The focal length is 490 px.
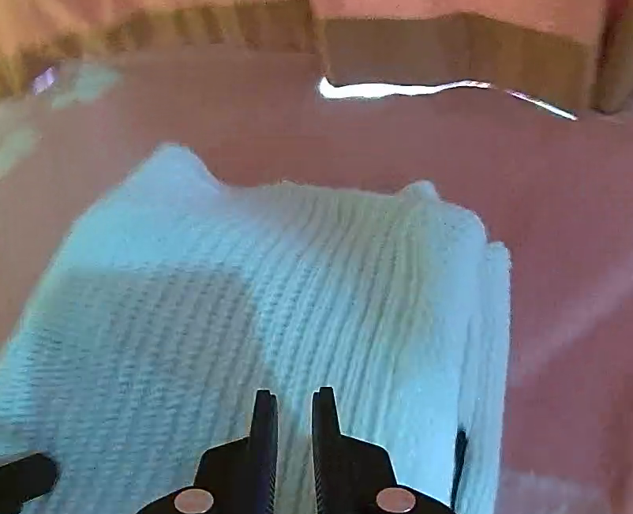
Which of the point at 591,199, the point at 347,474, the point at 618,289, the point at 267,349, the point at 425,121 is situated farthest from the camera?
the point at 425,121

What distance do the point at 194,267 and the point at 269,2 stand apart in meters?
0.396

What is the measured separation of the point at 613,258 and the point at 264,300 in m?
0.212

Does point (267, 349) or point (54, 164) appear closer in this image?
point (267, 349)

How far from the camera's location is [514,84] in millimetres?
399

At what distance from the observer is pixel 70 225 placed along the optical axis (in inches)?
13.60

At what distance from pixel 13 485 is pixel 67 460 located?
0.024 m

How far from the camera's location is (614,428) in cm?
18.5

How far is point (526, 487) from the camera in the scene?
17.4 centimetres

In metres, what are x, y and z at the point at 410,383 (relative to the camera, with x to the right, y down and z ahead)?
(0.031, 0.041, 0.155)

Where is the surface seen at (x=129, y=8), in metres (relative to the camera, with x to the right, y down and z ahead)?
(-0.222, -0.304, 0.504)

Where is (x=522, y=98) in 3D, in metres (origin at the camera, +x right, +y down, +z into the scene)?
(0.180, -0.140, 0.383)

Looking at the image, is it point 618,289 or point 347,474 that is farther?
point 618,289

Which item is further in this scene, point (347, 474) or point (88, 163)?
point (88, 163)

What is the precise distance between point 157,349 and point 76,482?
0.061 meters

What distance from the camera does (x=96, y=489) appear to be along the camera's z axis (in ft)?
0.483

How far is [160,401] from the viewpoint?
0.162 m

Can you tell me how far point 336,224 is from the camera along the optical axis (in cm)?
21.0

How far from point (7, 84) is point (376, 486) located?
748 millimetres

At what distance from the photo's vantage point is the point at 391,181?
0.323 meters

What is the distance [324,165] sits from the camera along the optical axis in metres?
0.346

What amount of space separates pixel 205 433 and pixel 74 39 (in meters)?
0.590

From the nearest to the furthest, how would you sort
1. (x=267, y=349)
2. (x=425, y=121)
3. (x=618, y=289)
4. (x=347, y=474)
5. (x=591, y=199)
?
(x=347, y=474) → (x=267, y=349) → (x=618, y=289) → (x=591, y=199) → (x=425, y=121)
